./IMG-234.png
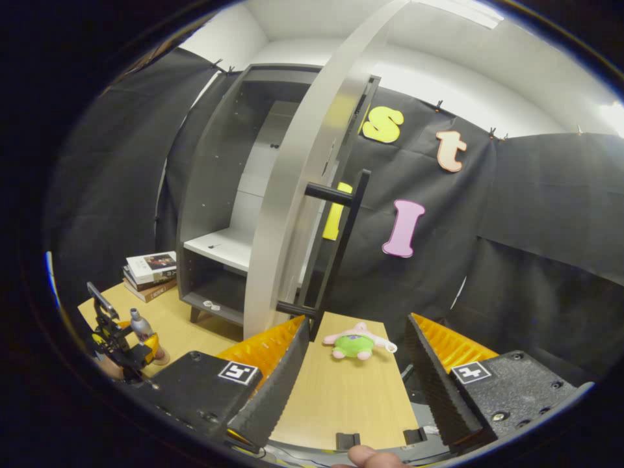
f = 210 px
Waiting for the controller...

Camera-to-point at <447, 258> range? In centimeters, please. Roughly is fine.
80

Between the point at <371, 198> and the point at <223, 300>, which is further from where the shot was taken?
point at <371, 198>

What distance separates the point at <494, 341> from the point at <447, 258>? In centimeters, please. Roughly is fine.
50

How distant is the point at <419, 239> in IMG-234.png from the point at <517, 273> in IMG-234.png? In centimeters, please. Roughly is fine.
48

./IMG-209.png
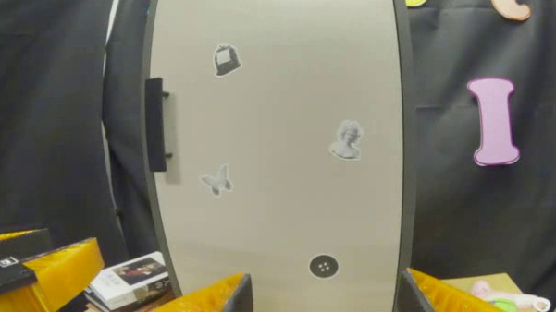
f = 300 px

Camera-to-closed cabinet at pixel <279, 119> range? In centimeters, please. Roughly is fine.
36

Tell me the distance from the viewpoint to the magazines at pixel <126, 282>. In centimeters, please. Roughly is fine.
61

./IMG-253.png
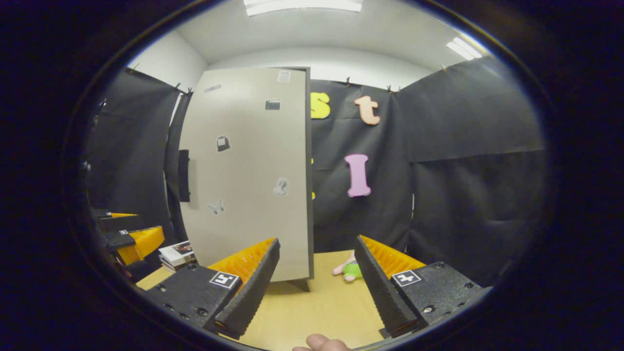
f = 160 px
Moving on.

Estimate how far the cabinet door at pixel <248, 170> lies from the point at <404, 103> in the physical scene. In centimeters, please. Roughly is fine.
112

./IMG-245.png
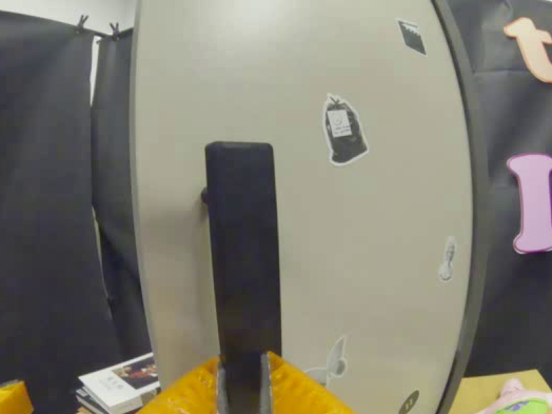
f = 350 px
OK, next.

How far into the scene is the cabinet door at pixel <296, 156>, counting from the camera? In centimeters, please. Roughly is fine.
17

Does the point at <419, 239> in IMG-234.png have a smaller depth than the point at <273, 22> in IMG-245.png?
no

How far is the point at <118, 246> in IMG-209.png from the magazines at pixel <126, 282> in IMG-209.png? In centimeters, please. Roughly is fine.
52

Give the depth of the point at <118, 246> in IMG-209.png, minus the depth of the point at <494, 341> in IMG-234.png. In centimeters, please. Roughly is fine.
57

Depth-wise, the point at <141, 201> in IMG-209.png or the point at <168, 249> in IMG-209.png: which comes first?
point at <168, 249> in IMG-209.png

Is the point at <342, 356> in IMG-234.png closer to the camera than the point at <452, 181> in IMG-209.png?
yes

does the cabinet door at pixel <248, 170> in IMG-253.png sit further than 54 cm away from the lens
no

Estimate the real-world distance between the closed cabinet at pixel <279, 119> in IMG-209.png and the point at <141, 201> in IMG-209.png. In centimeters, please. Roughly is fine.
96

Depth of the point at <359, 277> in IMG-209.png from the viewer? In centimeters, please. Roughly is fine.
35

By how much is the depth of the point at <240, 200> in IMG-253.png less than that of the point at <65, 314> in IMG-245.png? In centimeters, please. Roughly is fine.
49

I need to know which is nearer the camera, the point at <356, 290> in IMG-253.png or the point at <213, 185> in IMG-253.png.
point at <213, 185> in IMG-253.png

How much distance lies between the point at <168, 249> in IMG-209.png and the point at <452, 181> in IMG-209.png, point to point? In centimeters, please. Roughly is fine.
80

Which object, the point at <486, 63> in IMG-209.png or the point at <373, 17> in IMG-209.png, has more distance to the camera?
point at <486, 63> in IMG-209.png

